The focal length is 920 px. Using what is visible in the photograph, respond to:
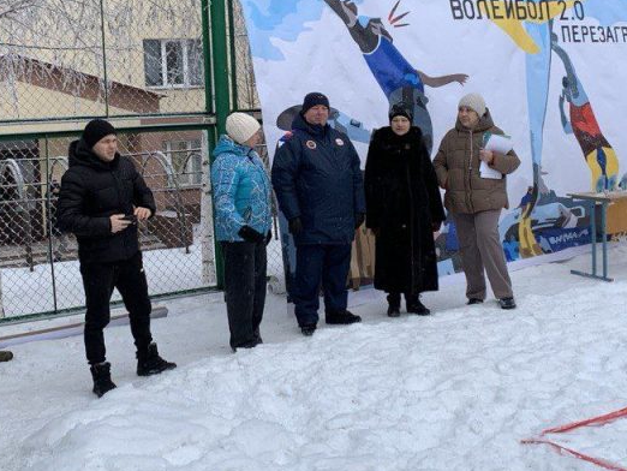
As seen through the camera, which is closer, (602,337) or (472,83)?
(602,337)

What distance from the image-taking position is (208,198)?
7844 mm

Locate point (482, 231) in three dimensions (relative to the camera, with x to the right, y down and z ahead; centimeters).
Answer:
(122, -4, 676)

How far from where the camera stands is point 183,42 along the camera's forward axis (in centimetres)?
881

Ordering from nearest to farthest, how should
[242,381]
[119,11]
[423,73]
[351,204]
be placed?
[242,381] → [351,204] → [423,73] → [119,11]

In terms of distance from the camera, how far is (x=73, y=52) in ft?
27.1

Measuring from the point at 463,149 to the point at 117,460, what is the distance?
3.85 m

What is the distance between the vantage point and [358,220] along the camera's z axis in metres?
6.30

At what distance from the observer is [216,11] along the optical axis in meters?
6.79

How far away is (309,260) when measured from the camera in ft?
20.2

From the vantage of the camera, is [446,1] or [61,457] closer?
[61,457]

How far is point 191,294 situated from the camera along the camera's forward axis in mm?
7220

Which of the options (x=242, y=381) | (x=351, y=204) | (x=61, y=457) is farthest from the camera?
(x=351, y=204)

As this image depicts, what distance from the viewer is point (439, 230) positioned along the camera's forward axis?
269 inches

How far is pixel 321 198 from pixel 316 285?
0.59 m

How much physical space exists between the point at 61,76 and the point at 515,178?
13.5 ft

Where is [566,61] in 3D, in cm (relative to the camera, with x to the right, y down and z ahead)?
(228, -157, 835)

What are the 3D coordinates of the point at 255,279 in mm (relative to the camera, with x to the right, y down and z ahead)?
(-369, 273, 5841)

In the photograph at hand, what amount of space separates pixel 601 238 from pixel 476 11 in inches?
88.4

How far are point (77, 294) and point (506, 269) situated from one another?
11.1 feet

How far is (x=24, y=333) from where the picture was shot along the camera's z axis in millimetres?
6361

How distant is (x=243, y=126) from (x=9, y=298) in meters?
3.33

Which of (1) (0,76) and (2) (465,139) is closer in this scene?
(2) (465,139)
